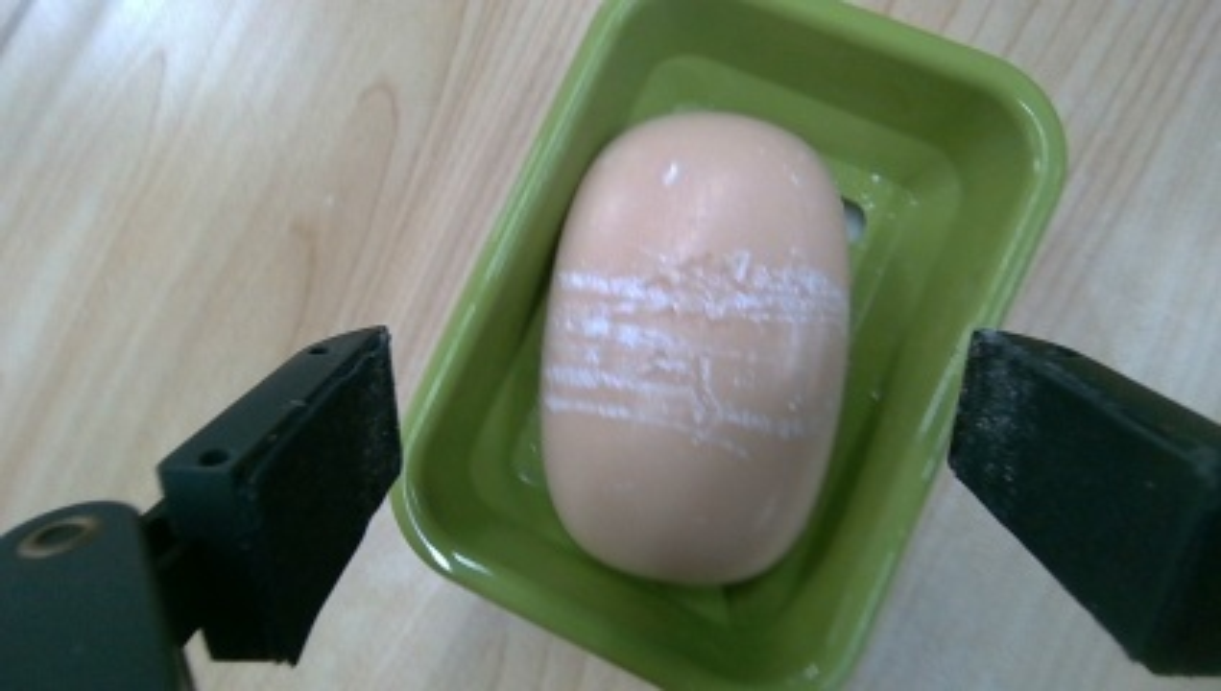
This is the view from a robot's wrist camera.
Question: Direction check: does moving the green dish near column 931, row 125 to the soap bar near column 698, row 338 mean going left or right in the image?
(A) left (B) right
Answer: A

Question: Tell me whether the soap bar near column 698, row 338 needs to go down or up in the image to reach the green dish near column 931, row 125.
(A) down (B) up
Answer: B

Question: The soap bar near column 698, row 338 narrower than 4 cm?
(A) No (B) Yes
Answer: A

